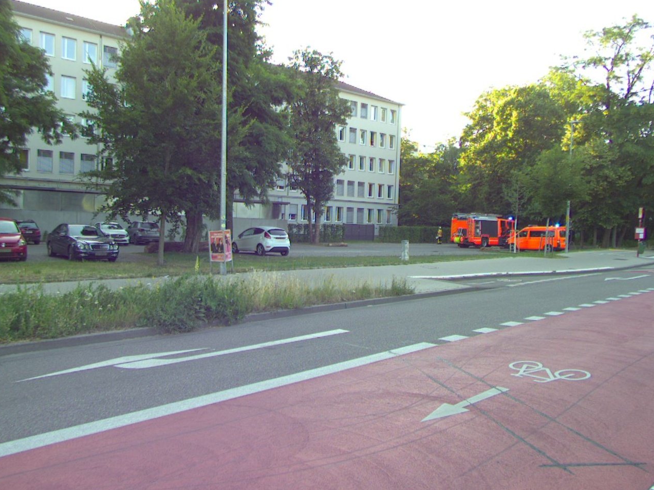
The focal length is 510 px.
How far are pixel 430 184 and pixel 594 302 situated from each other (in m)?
51.3

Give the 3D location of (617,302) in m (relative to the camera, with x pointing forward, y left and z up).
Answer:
(12.55, -6.48, -1.24)

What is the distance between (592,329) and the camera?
8850 millimetres

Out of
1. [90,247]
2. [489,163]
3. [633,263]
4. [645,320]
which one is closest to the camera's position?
[645,320]

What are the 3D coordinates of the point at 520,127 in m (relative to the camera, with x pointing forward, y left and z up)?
(60.10, -21.23, 12.66)

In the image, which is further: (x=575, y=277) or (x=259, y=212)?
(x=259, y=212)

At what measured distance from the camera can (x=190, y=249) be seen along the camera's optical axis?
81.1ft

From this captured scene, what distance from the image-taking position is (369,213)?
220 ft

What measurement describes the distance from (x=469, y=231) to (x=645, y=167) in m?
15.7

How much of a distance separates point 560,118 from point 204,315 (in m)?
61.1

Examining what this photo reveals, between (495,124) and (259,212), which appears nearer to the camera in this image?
(259,212)

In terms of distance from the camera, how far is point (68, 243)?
731 inches

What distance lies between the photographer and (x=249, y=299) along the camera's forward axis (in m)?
9.20

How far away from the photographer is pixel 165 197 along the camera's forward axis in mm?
15667

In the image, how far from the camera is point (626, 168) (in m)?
48.3

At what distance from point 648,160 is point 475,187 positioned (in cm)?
2526

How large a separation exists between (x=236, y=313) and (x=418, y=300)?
16.2 feet

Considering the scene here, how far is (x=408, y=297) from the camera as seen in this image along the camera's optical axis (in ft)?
41.2

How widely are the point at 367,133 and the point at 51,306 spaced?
200 feet

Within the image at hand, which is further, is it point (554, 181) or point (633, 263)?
point (554, 181)

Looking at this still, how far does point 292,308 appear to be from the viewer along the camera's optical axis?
9708 mm

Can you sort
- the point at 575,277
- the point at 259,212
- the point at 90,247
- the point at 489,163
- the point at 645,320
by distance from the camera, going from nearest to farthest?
1. the point at 645,320
2. the point at 90,247
3. the point at 575,277
4. the point at 259,212
5. the point at 489,163

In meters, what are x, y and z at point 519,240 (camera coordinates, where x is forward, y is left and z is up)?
(42.57, -14.89, 0.38)
